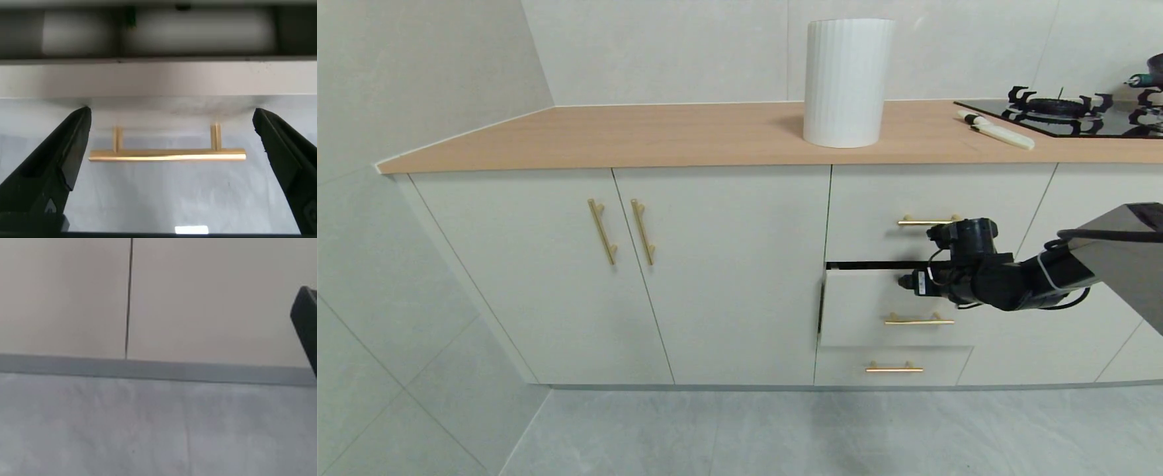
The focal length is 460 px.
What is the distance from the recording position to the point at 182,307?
2.579 ft

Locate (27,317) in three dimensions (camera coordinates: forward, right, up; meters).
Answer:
(0.785, -0.235, 0.070)

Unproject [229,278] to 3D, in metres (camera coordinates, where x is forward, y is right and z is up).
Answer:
(0.741, 0.108, 0.126)

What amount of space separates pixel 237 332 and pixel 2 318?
0.421 meters

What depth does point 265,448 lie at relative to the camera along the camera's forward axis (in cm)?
90.7

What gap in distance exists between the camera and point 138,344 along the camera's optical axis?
85.1 centimetres

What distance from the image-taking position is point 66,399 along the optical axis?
3.113ft

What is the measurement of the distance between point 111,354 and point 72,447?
0.634ft

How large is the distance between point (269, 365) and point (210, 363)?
122 mm

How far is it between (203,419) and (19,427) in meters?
0.370

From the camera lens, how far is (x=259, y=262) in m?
0.723

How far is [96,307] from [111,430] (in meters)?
0.263

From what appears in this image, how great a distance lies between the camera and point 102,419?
0.923 meters

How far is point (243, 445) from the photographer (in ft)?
2.976

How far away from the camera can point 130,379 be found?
1003 mm

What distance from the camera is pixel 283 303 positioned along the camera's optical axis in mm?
786

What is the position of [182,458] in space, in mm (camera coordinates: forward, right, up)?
(874, 39, -187)

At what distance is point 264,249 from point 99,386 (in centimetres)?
45.8
